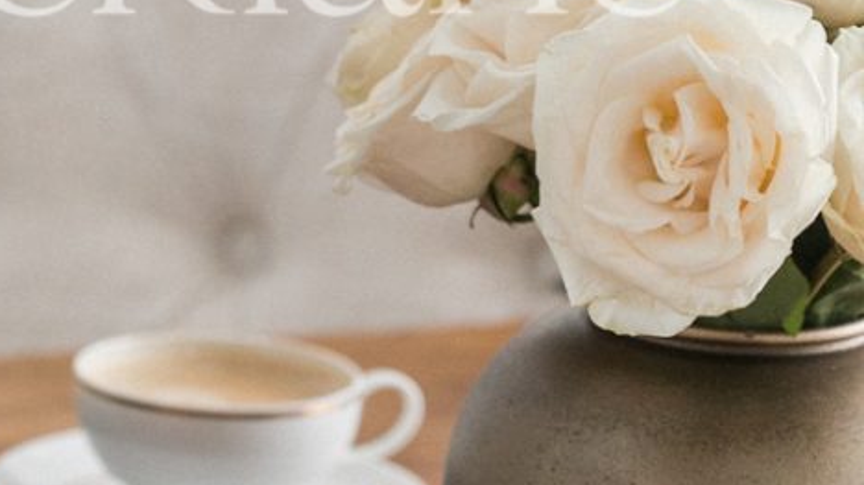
**If I drew a straight line from the white ceramic cup located at (229, 425) to the spot at (591, 76), how long would it be?
A) 45.7 centimeters B) 65.1 centimeters C) 92.7 centimeters D) 32.1 centimeters**
D)

**Check whether the white rose located at (684, 155) lies at a greater depth than the coffee foam.
A) Yes B) No**
B)

**From this vantage point, how far off is the white ceramic cup located at (229, 425)?
A) 460.6 centimeters B) 122.8 centimeters C) 190.8 centimeters D) 296.4 centimeters**
B)

**What's the straight distance from the white rose located at (684, 155) over to the coffee foam located at (218, 375)?
A) 40.6 centimeters B) 70.5 centimeters**
A)

**Checking: how far is the spot at (682, 47) from the spot at (233, 434)?
A) 17.3 centimeters B) 34.0 centimeters**
B)

